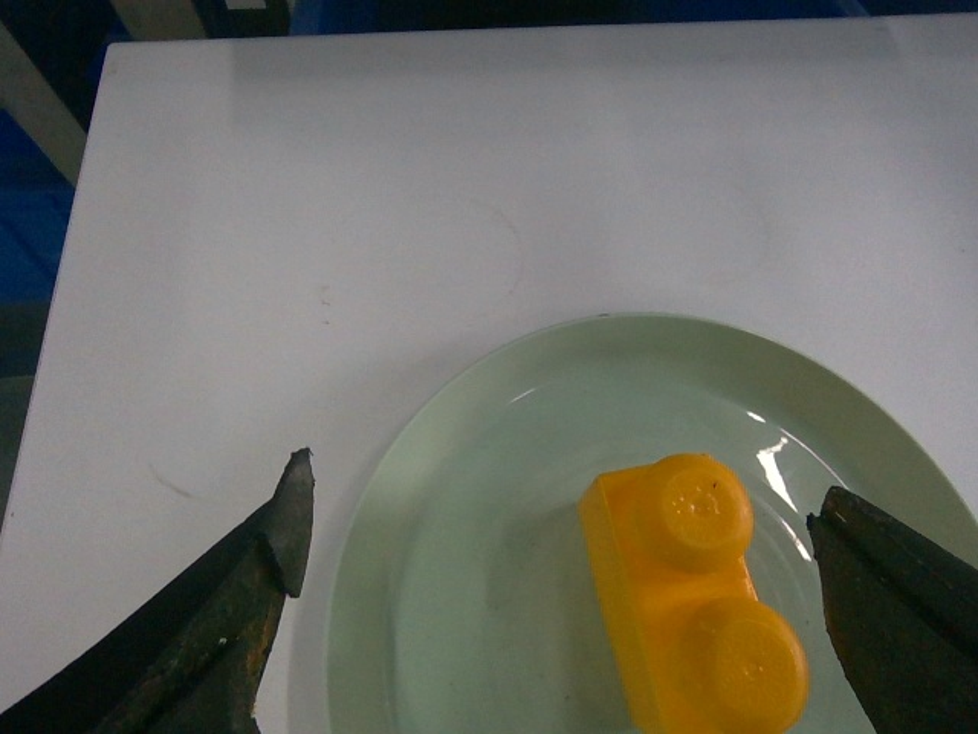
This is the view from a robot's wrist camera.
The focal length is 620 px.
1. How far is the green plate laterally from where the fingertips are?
Left: 0.7 inches
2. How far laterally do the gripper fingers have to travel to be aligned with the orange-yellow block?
Right: 1.3 inches
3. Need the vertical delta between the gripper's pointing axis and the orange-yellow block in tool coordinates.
Down: 1.5 inches
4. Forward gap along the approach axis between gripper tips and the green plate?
Approximately 1.4 inches
